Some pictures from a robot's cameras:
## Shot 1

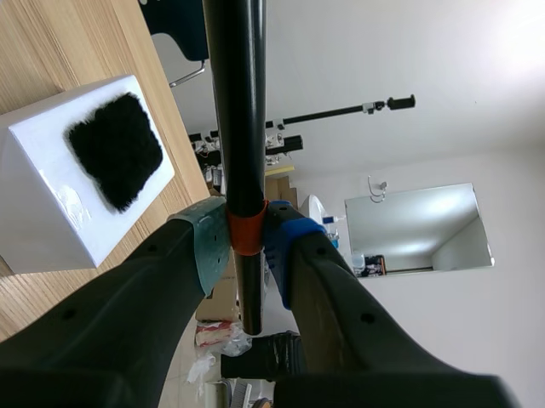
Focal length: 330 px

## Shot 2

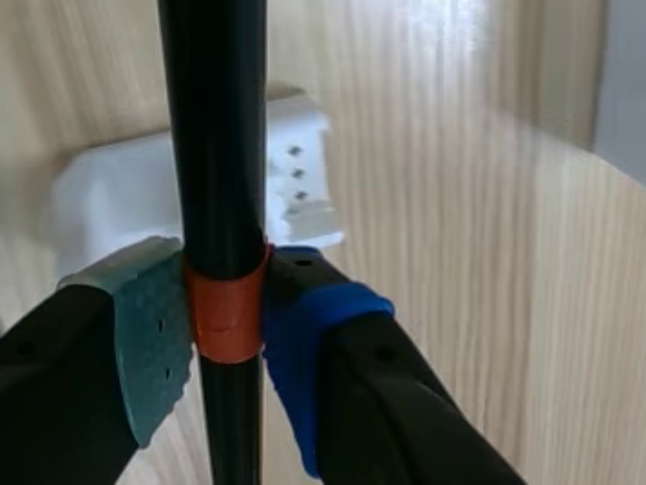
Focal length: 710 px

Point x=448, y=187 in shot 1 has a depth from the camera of 2.5 meters.
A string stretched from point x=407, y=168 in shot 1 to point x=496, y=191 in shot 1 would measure 0.6 meters.
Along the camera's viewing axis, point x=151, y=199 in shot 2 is 0.2 meters out.
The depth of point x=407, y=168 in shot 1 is 2.6 meters.
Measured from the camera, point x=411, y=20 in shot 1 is 1.5 meters away.
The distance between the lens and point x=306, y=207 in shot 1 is 2.3 meters.
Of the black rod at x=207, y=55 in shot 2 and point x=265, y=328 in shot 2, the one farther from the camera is point x=265, y=328 in shot 2.
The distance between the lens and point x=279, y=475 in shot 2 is 0.3 meters.
